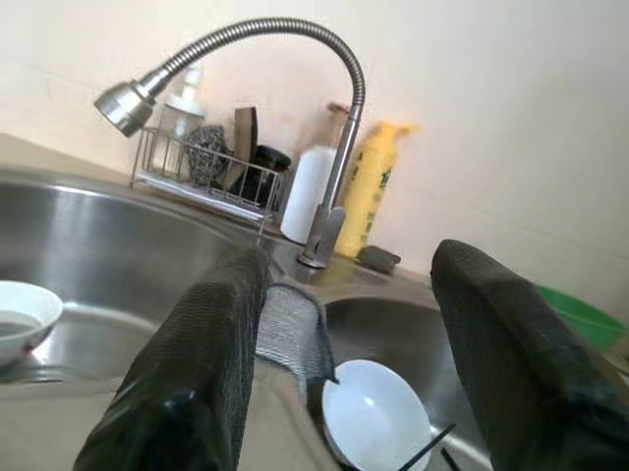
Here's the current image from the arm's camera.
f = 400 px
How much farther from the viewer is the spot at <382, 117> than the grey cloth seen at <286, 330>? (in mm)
Approximately 240mm
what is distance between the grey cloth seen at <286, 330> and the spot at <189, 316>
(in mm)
Approximately 246mm
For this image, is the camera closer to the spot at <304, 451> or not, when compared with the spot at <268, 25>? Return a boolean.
True
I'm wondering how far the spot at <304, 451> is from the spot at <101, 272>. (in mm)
Approximately 400mm
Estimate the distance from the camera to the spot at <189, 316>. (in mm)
Approximately 65mm
